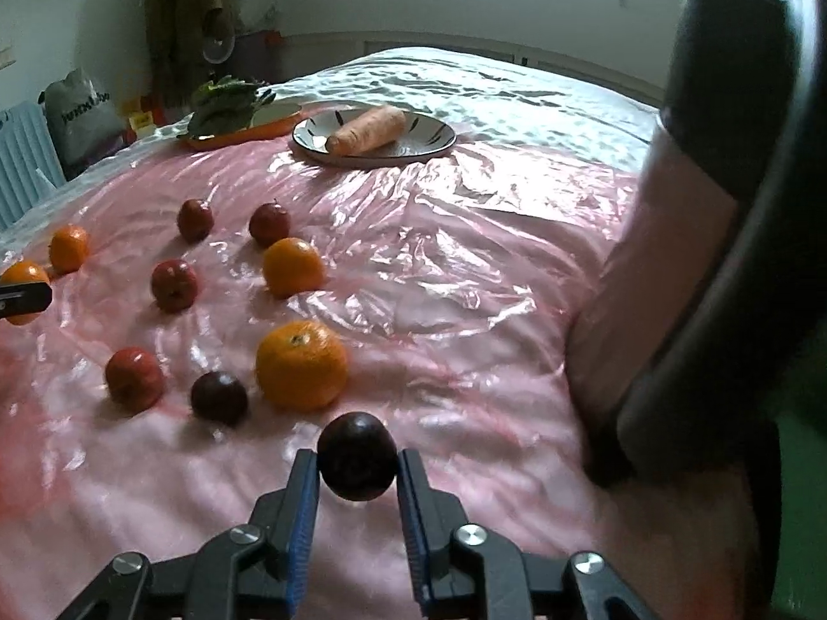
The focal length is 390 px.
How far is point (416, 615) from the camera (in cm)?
11.4
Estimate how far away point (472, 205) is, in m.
0.287
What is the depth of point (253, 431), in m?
0.171
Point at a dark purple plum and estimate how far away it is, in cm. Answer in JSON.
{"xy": [358, 456], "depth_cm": 11.5}
